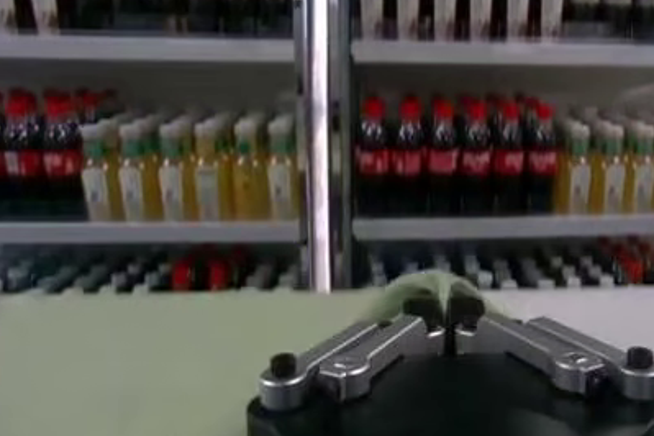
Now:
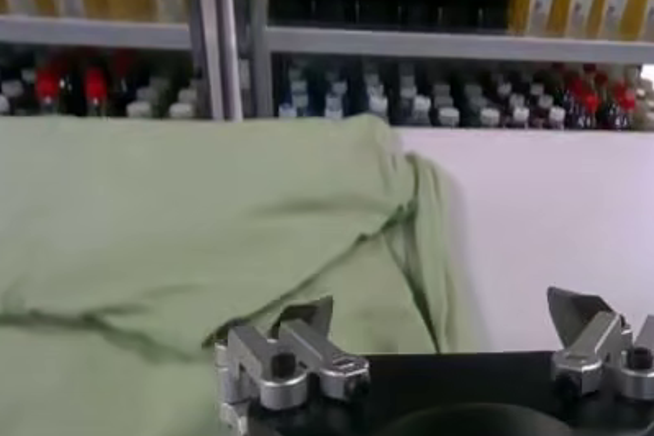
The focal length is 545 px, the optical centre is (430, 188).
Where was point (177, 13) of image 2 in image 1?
[287, 214]
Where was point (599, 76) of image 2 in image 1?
[641, 246]
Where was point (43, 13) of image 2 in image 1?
[188, 219]
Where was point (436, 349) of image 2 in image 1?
hidden
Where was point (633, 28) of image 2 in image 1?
out of view
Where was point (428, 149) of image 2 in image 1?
[498, 304]
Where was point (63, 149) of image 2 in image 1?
[245, 311]
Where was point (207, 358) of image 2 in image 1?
hidden
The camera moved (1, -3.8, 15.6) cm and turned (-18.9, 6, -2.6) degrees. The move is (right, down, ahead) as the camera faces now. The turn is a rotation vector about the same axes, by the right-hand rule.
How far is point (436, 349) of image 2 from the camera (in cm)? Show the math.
In image 1: hidden, so can't triangulate
Estimated depth ~ 26.3 cm
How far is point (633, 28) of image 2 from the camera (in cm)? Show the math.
In image 1: out of view, so can't triangulate
Estimated depth ~ 101.1 cm
